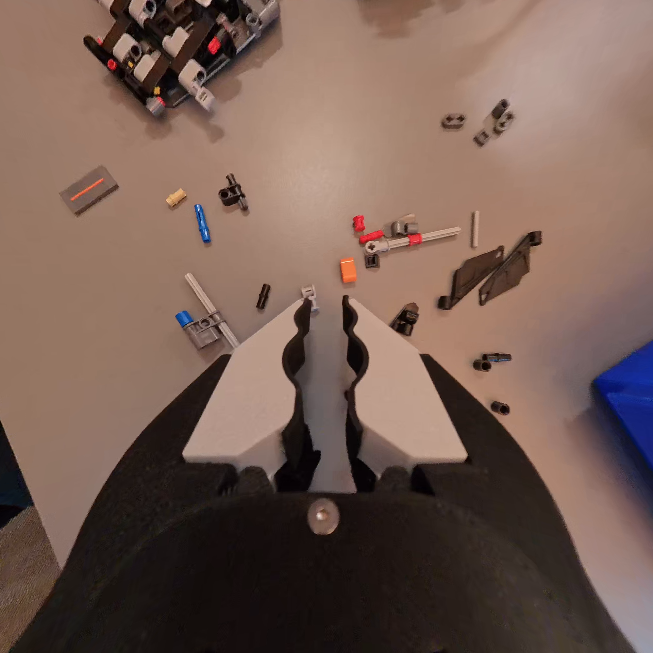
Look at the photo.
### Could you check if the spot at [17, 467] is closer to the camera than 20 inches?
Yes

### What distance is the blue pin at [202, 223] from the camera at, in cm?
About 17.2 centimetres

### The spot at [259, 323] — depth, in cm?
About 17.5 centimetres

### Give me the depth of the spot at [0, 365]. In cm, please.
About 16.8 centimetres

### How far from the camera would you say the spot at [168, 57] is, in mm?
About 167 millimetres

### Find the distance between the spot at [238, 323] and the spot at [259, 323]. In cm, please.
About 1.3 centimetres

